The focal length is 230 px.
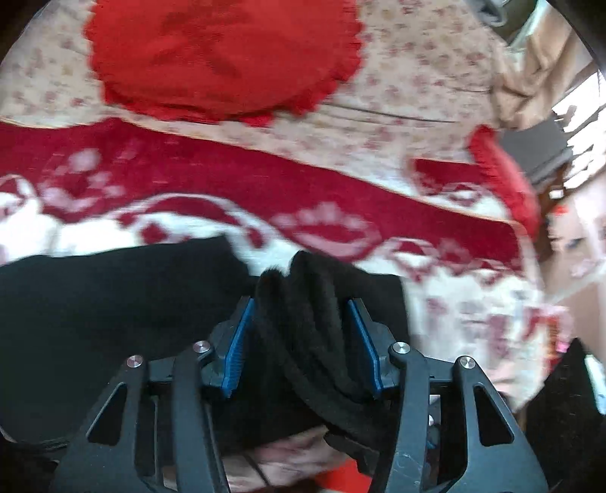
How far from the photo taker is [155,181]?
0.17 metres

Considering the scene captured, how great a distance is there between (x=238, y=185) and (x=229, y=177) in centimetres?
1.3

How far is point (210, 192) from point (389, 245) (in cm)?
21.6

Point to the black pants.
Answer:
(95,311)

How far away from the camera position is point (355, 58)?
0.28 m

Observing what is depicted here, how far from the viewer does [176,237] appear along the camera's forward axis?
163 millimetres

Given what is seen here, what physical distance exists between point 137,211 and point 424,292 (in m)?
0.34

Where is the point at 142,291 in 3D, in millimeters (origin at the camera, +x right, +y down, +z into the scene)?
(-101, 28, 122)

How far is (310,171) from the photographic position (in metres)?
0.28

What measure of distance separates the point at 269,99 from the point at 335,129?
0.18 metres

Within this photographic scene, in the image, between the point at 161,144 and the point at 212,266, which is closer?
the point at 212,266

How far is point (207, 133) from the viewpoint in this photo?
0.27 meters

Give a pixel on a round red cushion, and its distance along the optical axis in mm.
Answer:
[224,57], 202 mm

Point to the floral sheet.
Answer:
(417,76)

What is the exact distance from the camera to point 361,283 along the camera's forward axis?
13.6 cm

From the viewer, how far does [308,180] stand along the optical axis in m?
0.27

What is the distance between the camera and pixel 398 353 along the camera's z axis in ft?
0.23

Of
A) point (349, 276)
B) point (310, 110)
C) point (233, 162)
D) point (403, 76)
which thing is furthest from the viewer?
point (403, 76)

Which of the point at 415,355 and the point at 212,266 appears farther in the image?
the point at 212,266

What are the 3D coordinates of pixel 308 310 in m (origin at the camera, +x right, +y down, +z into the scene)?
(0.004, 0.033, 0.122)
